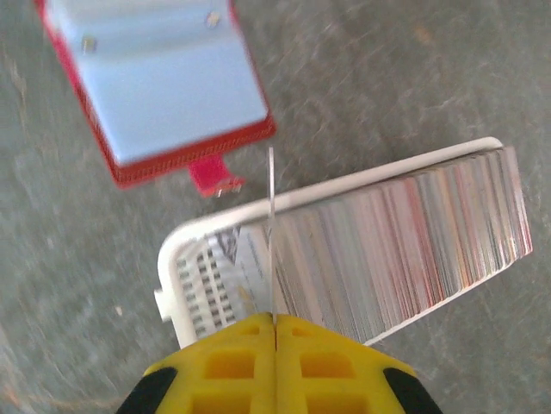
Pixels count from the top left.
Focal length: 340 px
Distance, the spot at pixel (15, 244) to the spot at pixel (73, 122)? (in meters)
0.071 m.
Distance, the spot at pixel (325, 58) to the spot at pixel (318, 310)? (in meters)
0.176 m.
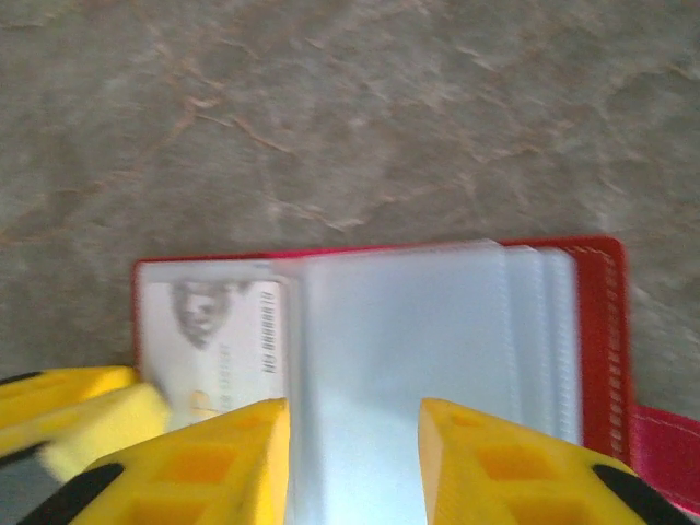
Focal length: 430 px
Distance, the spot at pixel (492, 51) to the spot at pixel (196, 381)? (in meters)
0.134 m.
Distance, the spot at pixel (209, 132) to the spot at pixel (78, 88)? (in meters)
0.075 m.
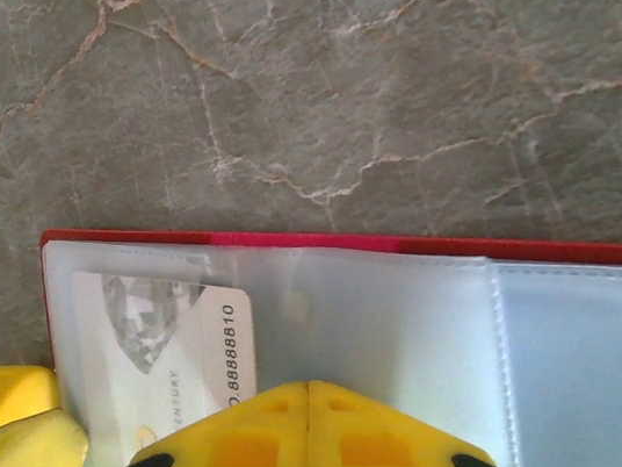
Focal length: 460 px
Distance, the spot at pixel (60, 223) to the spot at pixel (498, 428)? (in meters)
0.122 m.
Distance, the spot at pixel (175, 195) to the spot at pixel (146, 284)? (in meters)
0.022 m.
